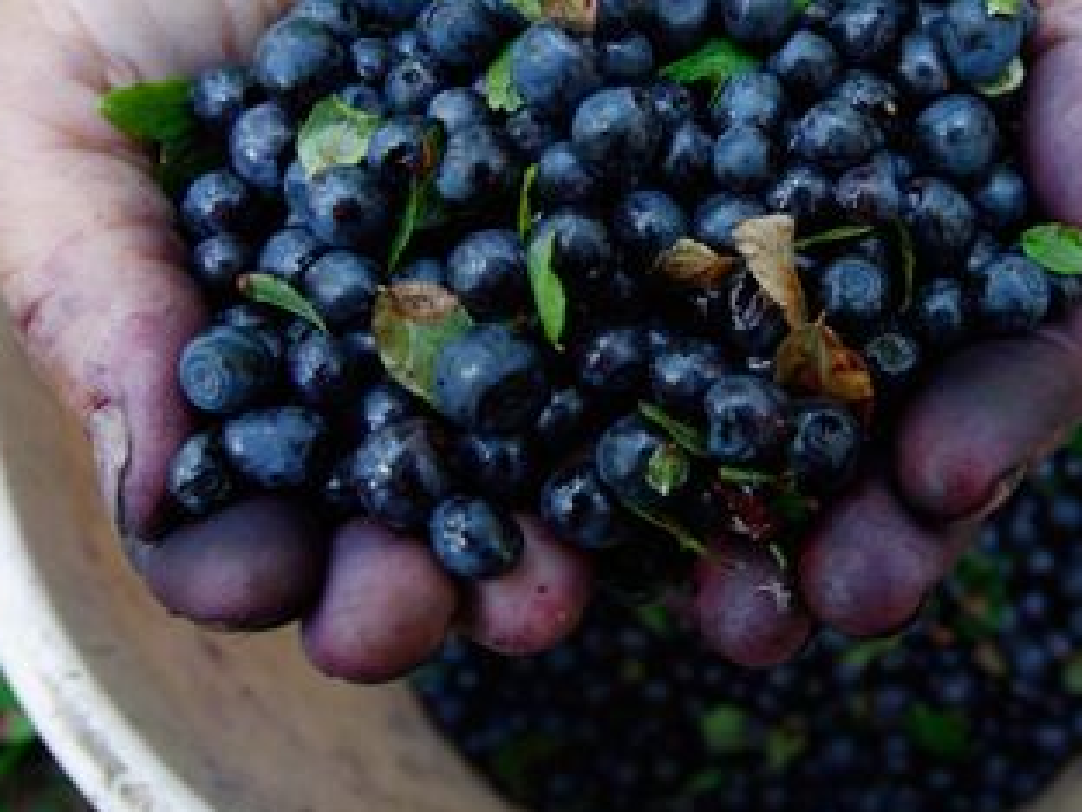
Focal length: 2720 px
What's the 3D distance the surface at (924,168) to the blueberry leaf located at (417,331), in centimetres?
8.0
Order the surface at (431,733) and the surface at (639,199) by distance to the camera: which is closest?
surface at (639,199)
Tell me if the blueberry leaf located at (417,331) is beyond 80 cm from the camera. Return a boolean.
False
Estimate the distance that separates the pile of blueberry located at (605,196) and the surface at (820,459). (in centimetres)
5.0
Estimate how far the surface at (639,199) lies from the surface at (431,733) in the physical scene. (in centimetres)
15.2
How far off is the pile of blueberry located at (605,196) from whoever took this picture, in centimetres?
39.4
Check whether the distance from the camera to the surface at (924,168) is below 20 cm. Return a boolean.
False
Can you tell how far the surface at (820,459) is from the camera, in centimetres?
38.2
